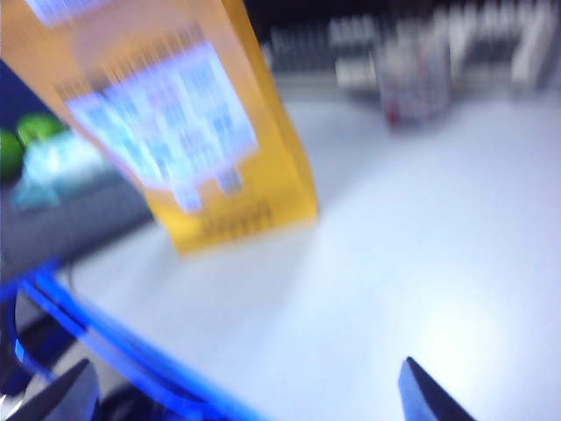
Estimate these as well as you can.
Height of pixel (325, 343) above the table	0 mm.
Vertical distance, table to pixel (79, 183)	36 mm.
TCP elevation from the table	180 mm.
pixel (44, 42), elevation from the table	233 mm.
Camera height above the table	263 mm.
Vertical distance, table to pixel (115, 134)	159 mm.
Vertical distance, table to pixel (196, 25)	210 mm.
